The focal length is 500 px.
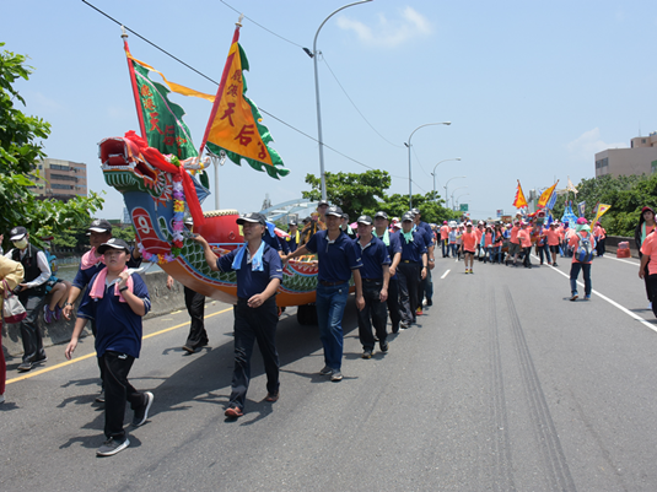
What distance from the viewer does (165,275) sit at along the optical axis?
10.6m

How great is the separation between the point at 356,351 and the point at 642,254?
17.0 ft

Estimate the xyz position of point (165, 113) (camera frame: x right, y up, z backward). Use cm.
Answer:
(-193, 157, -592)

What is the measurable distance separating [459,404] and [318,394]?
1.37 metres

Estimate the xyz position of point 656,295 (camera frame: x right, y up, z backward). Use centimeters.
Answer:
(521, -78, -813)

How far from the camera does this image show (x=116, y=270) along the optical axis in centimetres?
395

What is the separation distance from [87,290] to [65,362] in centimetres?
287

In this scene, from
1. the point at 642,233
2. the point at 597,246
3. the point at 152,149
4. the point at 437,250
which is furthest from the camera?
the point at 437,250

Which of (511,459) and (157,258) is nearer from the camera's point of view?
(511,459)

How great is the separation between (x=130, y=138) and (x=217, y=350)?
3235 millimetres

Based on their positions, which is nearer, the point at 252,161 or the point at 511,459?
the point at 511,459

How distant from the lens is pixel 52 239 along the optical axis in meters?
7.52

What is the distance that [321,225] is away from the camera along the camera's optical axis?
335 inches

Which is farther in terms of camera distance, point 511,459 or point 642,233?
point 642,233

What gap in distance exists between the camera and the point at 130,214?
5.16 m

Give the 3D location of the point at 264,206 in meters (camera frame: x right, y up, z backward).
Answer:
(-6.85, 4.21, -53.94)

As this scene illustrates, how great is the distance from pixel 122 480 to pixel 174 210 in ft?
9.26

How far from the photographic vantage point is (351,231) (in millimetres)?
7418

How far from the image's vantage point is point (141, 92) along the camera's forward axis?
574 centimetres

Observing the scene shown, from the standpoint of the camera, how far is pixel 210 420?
4.45 meters

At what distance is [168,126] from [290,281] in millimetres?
2447

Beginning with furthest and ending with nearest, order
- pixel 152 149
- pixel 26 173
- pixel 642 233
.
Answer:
pixel 642 233
pixel 26 173
pixel 152 149

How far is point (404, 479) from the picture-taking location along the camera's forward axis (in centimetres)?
334
